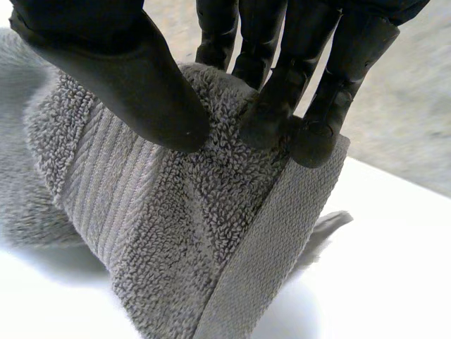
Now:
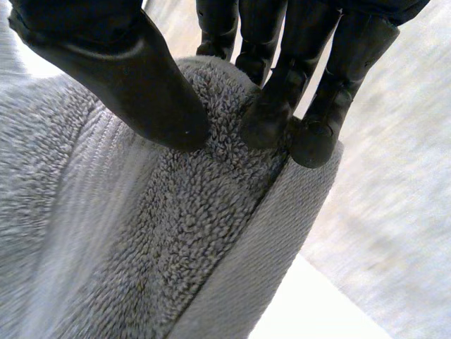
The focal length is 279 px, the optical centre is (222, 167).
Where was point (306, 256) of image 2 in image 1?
[356, 152]
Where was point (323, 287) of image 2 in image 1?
[384, 176]
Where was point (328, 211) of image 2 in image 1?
[369, 93]
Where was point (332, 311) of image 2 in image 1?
[403, 193]
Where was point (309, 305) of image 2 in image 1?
[377, 191]
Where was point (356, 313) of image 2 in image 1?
[428, 191]
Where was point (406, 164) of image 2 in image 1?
out of view
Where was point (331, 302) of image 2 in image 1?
[398, 186]
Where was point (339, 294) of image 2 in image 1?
[403, 179]
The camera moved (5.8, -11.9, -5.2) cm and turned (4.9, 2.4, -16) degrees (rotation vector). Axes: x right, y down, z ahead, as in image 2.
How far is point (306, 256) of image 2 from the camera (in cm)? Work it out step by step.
Same point in image 1: (356, 152)
Lens distortion: small
With the camera's turn undone = (356, 152) rotated by (-4.9, -2.4, 16) degrees = (338, 211)
Shift in y = 211 - 256 = -45 px
Pixels from centre = 211 - 167 = 44 px
Depth = (focal length * move down - pixels from centre * move ahead) / shift = (279 * (-11.9) - 44 * (-5.2)) / (-45) = (-3320.1 - (-228.8)) / (-45) = -3091.3 / (-45) = 68.7 cm
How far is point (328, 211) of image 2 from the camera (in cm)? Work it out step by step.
Same point in image 1: (369, 93)
Lens distortion: small
With the camera's turn undone = (369, 93) rotated by (-4.9, -2.4, 16) degrees = (364, 159)
Shift in y = 159 - 211 = -52 px
Pixels from centre = 159 - 167 = -8 px
Depth = (focal length * move down - pixels from centre * move ahead) / shift = (279 * (-11.9) - (-8) * (-5.2)) / (-52) = (-3320.1 - 41.6) / (-52) = -3361.7 / (-52) = 64.6 cm
